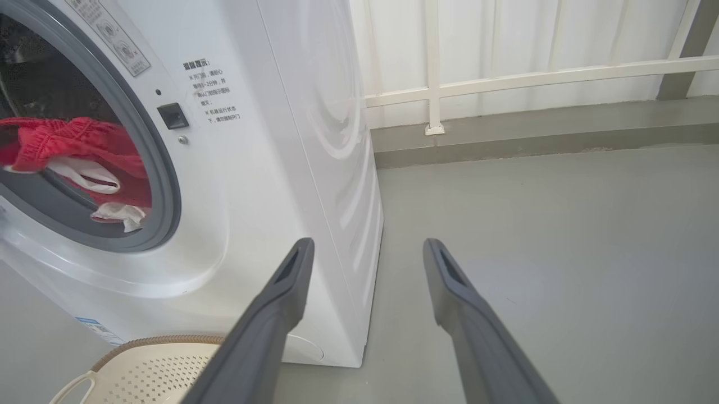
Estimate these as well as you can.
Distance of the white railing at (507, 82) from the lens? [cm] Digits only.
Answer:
89
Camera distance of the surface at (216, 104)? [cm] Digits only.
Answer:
21
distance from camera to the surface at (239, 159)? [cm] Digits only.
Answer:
23
